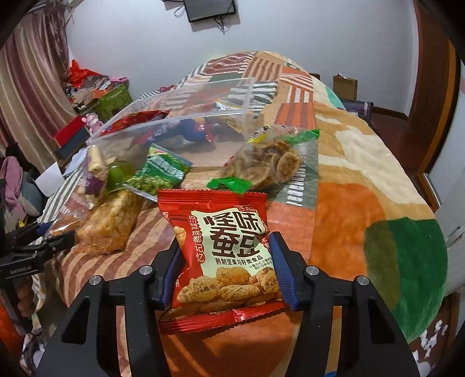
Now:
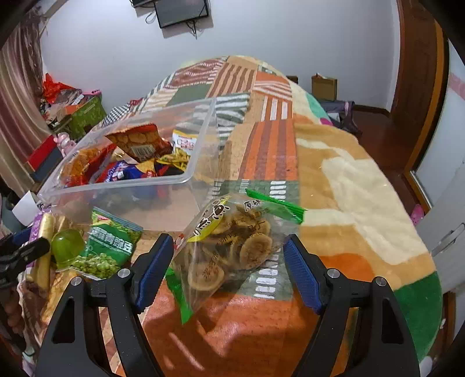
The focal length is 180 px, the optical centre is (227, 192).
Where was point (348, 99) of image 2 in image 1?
[367, 100]
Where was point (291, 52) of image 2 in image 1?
[314, 52]
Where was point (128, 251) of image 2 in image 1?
[180, 178]
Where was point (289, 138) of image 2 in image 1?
[310, 114]
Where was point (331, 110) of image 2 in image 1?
[351, 110]
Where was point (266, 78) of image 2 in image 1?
[291, 72]
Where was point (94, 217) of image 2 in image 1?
[151, 150]
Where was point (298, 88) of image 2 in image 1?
[319, 81]
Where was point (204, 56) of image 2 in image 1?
[233, 50]
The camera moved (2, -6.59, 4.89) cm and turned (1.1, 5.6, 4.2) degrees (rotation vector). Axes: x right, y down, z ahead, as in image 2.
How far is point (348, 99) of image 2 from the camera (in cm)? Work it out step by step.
Same point in image 1: (367, 100)
Lens distortion: too large to triangulate
Depth ≈ 136.1 cm
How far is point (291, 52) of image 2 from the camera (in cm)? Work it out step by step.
Same point in image 1: (314, 52)
Lens distortion: too large to triangulate
Depth ≈ 109.7 cm
